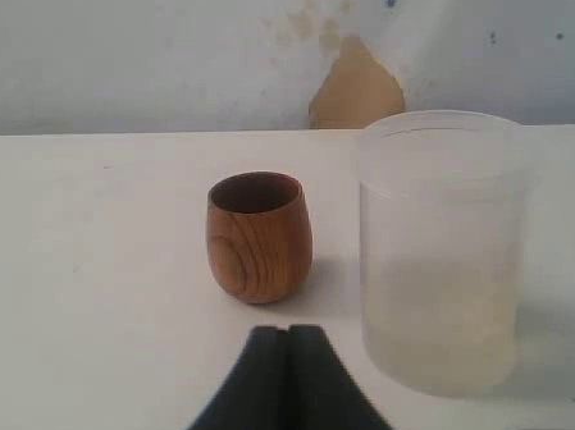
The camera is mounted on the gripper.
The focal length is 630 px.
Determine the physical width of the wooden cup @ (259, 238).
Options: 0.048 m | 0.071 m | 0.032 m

0.071 m

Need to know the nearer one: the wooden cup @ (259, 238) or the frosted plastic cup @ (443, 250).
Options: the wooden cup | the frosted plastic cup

the frosted plastic cup

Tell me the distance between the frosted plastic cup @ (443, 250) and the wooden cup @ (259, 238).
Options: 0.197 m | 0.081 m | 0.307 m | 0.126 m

0.126 m

